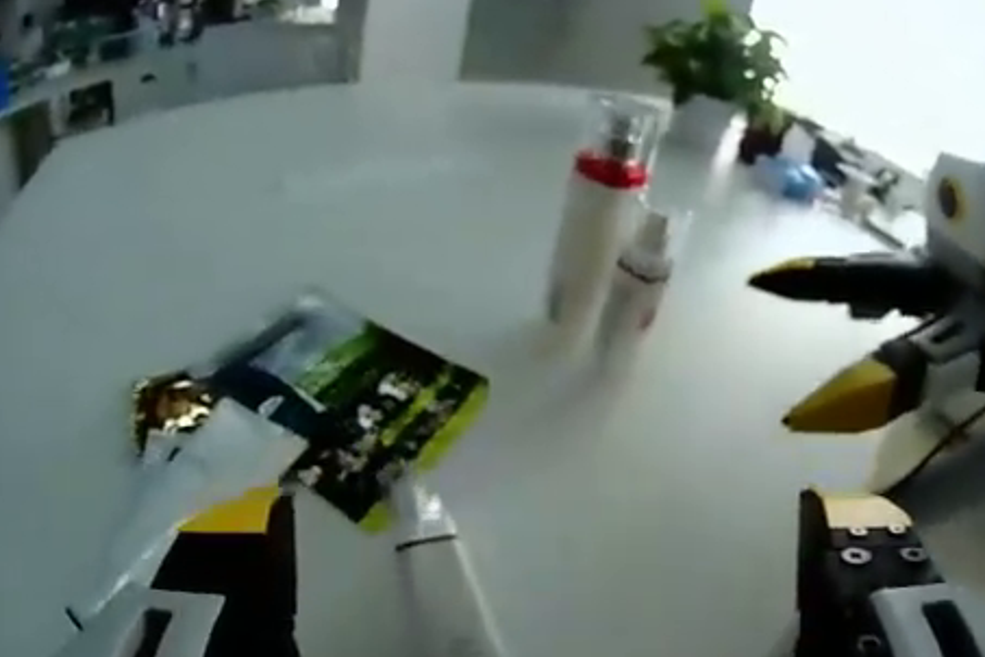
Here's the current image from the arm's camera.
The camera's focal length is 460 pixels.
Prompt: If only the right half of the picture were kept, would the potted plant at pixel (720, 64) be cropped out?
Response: no

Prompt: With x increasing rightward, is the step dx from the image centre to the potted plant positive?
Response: yes

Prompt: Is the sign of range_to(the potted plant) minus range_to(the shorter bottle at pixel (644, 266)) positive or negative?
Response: positive

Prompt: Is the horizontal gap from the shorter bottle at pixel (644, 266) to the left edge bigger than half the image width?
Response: yes

